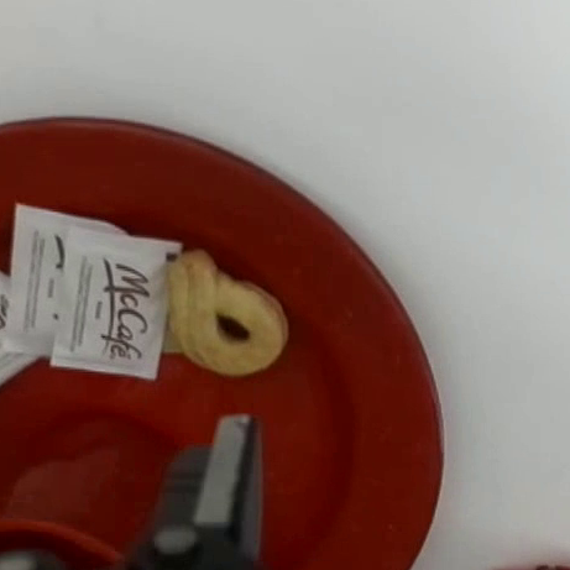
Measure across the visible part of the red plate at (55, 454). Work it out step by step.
True size ≈ 15.2 cm
Edge pixels: (115, 547), (134, 125)
Size in pixels = √((134 − 115)² + (547 − 125)²) = 422 px
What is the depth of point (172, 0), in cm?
31.6
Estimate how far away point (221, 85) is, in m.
0.325
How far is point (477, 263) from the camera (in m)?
0.340
